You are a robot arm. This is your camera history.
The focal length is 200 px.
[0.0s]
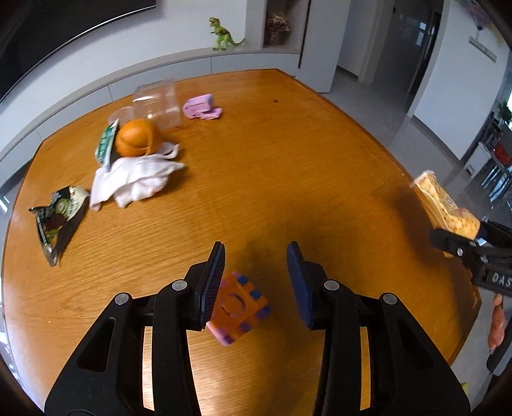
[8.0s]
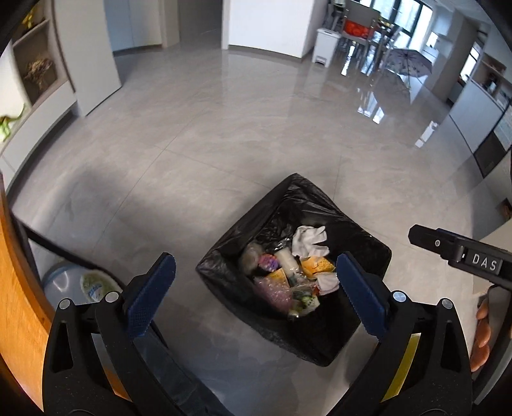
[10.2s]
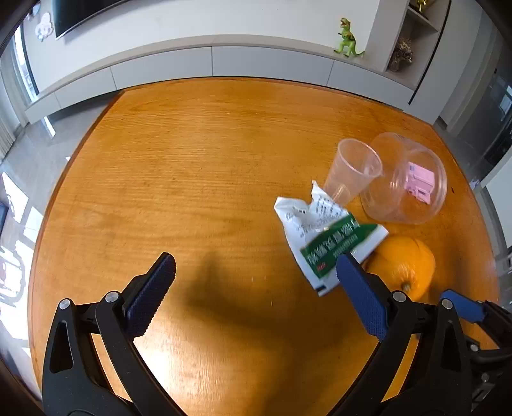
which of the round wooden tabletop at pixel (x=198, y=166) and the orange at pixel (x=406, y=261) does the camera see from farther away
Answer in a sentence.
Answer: Comparing the round wooden tabletop at pixel (x=198, y=166) with the orange at pixel (x=406, y=261), the object at greater depth is the round wooden tabletop.
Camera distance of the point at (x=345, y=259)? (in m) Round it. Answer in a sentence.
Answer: The camera's distance to the point at (x=345, y=259) comes out to 0.10 m.
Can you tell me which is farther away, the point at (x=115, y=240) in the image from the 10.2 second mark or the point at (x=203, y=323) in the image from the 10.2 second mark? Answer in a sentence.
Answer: In terms of distance to the camera, between the point at (x=115, y=240) in the image from the 10.2 second mark and the point at (x=203, y=323) in the image from the 10.2 second mark the larger belongs to the point at (x=115, y=240) in the image from the 10.2 second mark.
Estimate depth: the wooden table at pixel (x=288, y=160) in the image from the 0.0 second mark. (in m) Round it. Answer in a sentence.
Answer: The wooden table at pixel (x=288, y=160) in the image from the 0.0 second mark has a depth from the camera of 0.25 m.
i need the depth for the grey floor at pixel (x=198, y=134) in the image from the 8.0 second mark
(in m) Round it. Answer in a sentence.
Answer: Judging by eye, the grey floor at pixel (x=198, y=134) in the image from the 8.0 second mark is 0.80 m from the camera.
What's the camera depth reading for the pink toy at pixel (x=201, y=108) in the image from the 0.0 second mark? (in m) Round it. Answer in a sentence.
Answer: The picture puts the pink toy at pixel (x=201, y=108) in the image from the 0.0 second mark at a depth of 0.27 m.
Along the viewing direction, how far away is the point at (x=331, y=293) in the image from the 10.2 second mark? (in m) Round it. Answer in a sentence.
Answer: Measured from the camera, the point at (x=331, y=293) in the image from the 10.2 second mark is 0.14 m away.
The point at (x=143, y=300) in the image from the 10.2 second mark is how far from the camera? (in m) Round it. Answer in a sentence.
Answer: The point at (x=143, y=300) in the image from the 10.2 second mark has a depth from the camera of 0.07 m.
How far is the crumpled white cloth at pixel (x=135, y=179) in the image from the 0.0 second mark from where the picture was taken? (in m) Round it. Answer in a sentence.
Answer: The depth of the crumpled white cloth at pixel (x=135, y=179) in the image from the 0.0 second mark is 0.17 m.
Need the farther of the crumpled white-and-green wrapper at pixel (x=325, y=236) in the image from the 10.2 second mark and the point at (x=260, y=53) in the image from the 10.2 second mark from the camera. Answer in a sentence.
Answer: Of the crumpled white-and-green wrapper at pixel (x=325, y=236) in the image from the 10.2 second mark and the point at (x=260, y=53) in the image from the 10.2 second mark, the one sitting further away is the point at (x=260, y=53) in the image from the 10.2 second mark.
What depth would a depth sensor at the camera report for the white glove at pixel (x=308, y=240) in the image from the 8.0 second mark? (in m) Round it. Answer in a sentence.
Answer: Along the camera's viewing axis, the white glove at pixel (x=308, y=240) in the image from the 8.0 second mark is 0.51 m out.
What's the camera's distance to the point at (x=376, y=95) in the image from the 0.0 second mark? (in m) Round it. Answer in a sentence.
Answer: Judging by eye, the point at (x=376, y=95) in the image from the 0.0 second mark is 1.69 m from the camera.
